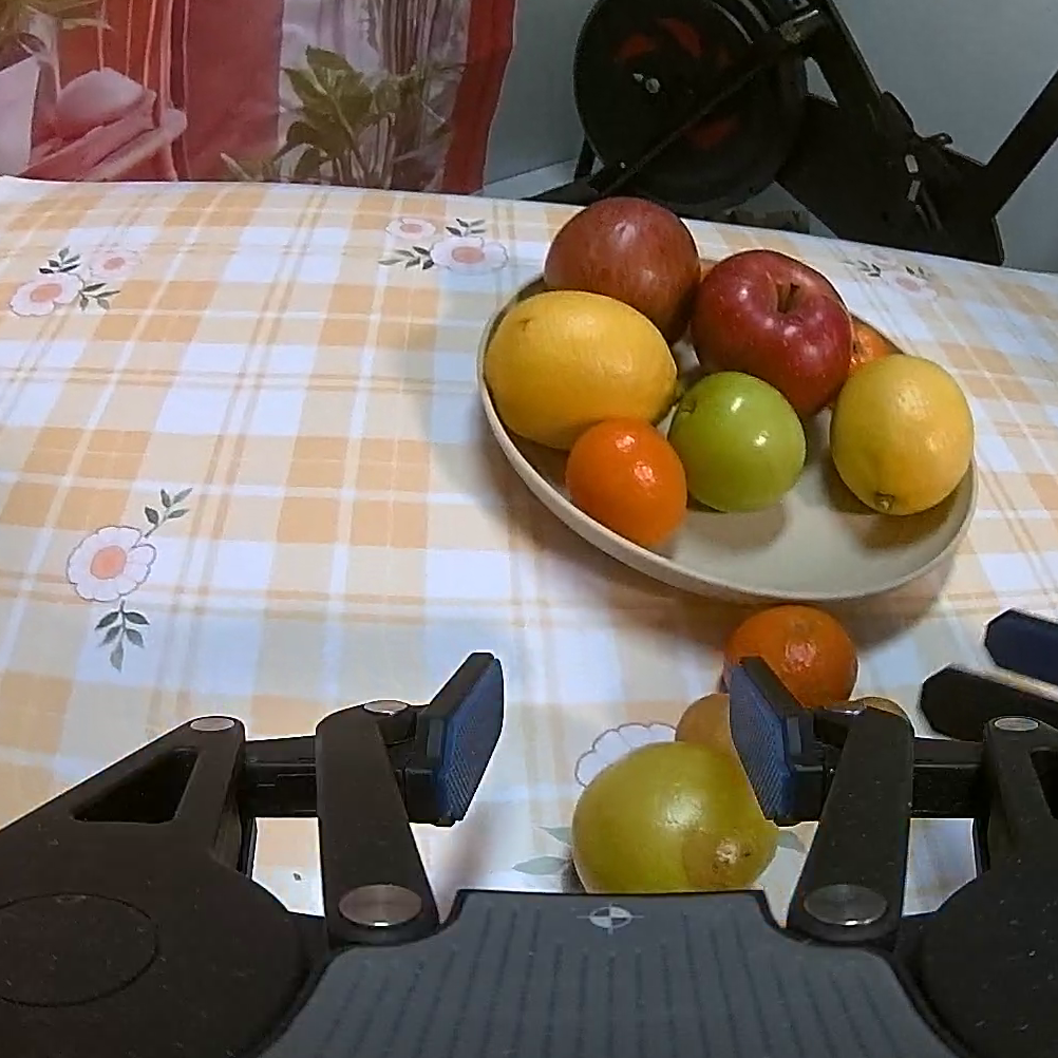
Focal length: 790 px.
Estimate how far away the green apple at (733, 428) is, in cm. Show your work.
True size ≈ 4.7 cm
Edge pixels: (713, 373), (763, 507)
Size in the image = √((763 - 713)² + (507 - 373)²) = 143 px
Distance from the camera = focal length · true size / size in the image = 790 · 4.7 / 143 = 26.0 cm
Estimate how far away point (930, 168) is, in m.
0.954
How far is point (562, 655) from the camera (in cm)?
22.7
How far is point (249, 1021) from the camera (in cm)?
4.3
